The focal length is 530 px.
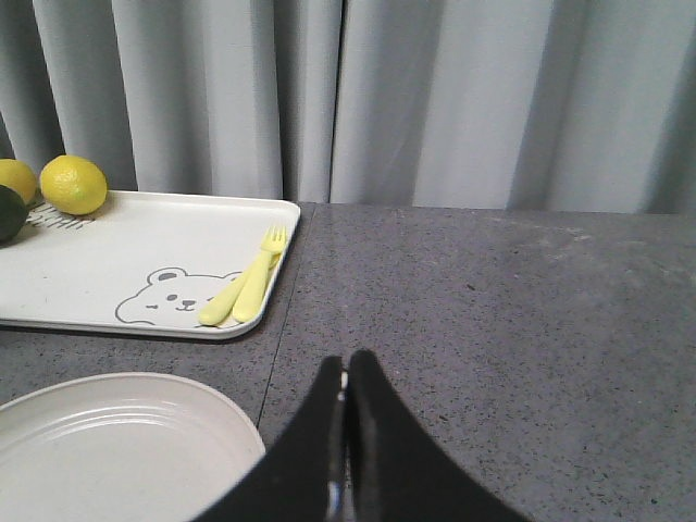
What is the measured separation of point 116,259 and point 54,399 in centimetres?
21.7

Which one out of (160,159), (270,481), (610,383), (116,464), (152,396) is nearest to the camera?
(270,481)

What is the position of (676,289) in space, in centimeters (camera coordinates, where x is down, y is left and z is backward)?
(4.0, -32.0, -52.1)

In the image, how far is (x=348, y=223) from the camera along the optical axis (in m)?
0.639

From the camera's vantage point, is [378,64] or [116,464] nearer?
[116,464]

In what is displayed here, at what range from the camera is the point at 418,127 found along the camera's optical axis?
667 mm

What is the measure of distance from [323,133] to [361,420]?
0.591m

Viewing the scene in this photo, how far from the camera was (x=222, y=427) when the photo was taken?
333mm

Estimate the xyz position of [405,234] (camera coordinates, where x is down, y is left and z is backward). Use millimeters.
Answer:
(-16, -69, -616)

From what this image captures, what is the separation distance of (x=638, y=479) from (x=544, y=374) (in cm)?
9.7

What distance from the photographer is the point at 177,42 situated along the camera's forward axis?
640mm

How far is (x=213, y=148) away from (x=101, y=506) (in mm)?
472

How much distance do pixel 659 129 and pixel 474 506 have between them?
27.19 inches

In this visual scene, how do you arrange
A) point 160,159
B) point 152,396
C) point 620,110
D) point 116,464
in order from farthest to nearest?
point 160,159
point 620,110
point 152,396
point 116,464

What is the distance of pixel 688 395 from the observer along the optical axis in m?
0.391

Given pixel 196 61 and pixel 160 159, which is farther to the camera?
pixel 160 159

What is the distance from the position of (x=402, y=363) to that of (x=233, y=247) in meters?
0.239

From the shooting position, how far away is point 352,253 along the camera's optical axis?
22.43 inches

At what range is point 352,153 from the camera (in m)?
0.661

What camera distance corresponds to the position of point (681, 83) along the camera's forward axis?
0.607m

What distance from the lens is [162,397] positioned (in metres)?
0.354

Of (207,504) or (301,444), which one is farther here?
(207,504)

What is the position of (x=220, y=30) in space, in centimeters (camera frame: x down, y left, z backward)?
(-24.5, 14.1, -60.8)
